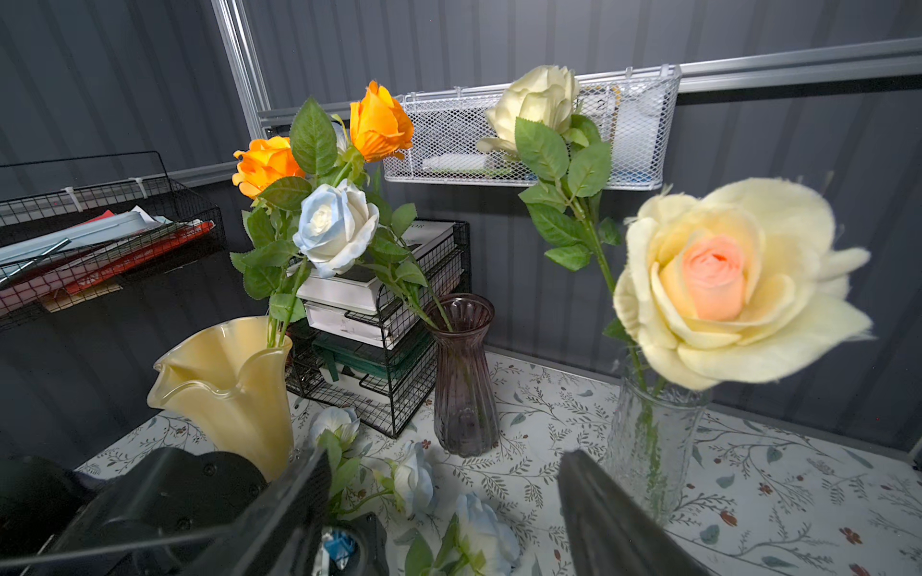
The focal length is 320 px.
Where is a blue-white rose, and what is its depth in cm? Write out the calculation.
Pixel: (337, 222)
Opposite edges: (304, 254), (365, 199)
Size in pixels = √((365 - 304)² + (254 - 199)²) = 82 px
Actual size ≈ 7.3 cm
Distance from the camera = focal length · actual size / size in pixels = 320 · 7.3 / 82 = 28.5 cm
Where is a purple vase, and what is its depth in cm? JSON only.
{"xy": [466, 402], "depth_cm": 43.8}
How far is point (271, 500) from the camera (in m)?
0.069
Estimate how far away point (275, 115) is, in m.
0.721
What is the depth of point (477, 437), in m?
0.461
